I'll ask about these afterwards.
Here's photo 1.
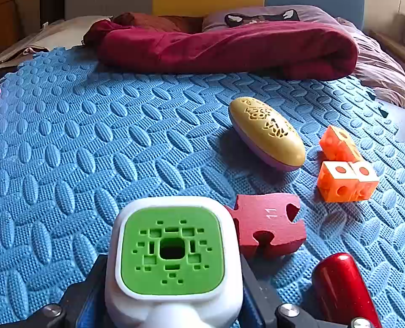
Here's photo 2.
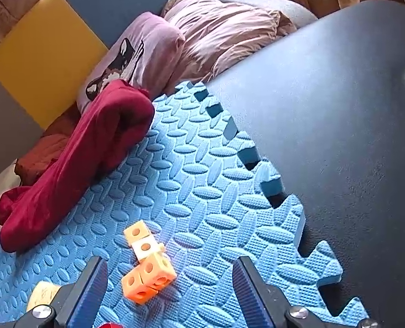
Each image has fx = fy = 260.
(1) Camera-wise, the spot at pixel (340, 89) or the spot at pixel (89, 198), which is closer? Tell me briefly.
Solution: The spot at pixel (340, 89), it seems.
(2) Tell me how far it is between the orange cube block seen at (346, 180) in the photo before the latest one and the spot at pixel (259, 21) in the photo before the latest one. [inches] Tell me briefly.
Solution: Close to 24.4 inches.
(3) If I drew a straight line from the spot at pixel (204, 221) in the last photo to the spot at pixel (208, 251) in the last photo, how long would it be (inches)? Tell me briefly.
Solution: Approximately 1.1 inches.
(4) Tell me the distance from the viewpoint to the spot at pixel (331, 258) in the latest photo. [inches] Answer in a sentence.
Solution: Its depth is about 5.8 inches.
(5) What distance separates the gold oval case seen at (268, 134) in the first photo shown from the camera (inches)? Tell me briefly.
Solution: 6.4 inches, roughly.
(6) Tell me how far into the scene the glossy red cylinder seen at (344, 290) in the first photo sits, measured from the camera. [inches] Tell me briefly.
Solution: Roughly 3.7 inches from the viewpoint.
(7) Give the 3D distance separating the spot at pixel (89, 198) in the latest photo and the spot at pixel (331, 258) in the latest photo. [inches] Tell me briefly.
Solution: Around 11.2 inches, point to point.
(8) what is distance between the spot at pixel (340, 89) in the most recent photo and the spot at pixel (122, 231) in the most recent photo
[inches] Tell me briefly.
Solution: About 10.8 inches apart.
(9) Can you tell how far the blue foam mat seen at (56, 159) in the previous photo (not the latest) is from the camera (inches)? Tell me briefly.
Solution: Around 6.8 inches.
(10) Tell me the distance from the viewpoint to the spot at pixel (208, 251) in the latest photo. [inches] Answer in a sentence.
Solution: I'd estimate 7.6 inches.
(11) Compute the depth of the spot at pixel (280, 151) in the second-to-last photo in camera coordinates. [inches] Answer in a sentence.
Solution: I'd say 6.2 inches.
